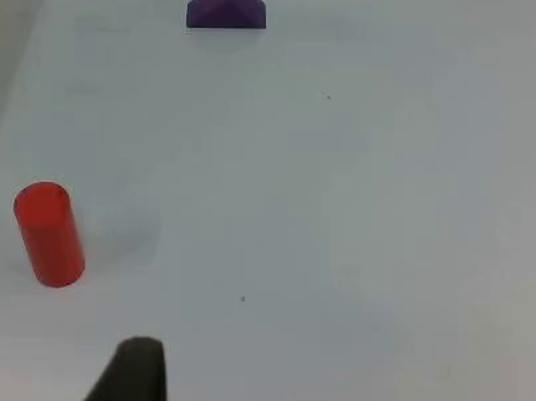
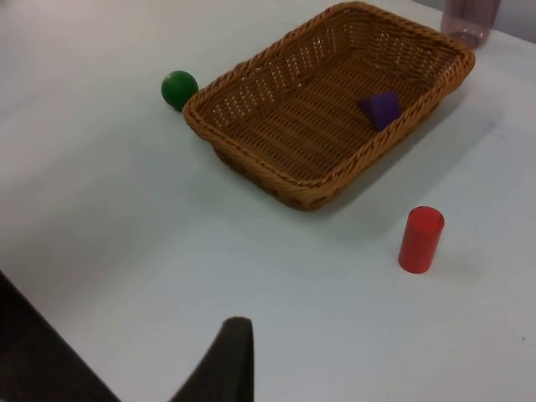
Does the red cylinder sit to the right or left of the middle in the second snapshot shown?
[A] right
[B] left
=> [A] right
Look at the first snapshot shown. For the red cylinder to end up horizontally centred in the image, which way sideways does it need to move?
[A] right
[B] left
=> [A] right
